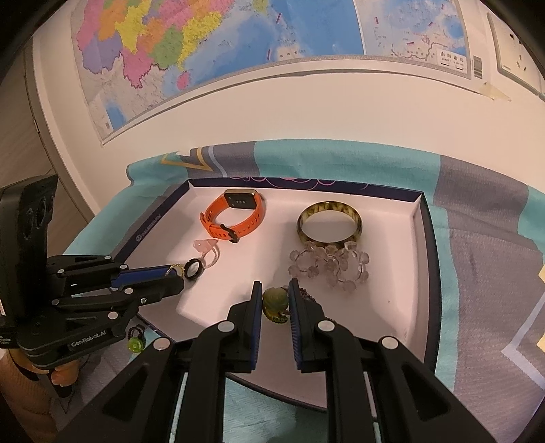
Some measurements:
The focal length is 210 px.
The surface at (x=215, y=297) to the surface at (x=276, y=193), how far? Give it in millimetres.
130mm.
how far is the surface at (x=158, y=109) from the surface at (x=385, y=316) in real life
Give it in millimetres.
479mm.
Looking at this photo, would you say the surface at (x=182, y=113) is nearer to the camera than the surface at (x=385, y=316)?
No.
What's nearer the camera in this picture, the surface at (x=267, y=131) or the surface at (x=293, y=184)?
The surface at (x=293, y=184).
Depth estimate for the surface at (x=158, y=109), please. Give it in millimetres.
315mm.
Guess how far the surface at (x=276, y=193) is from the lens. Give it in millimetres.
232mm.
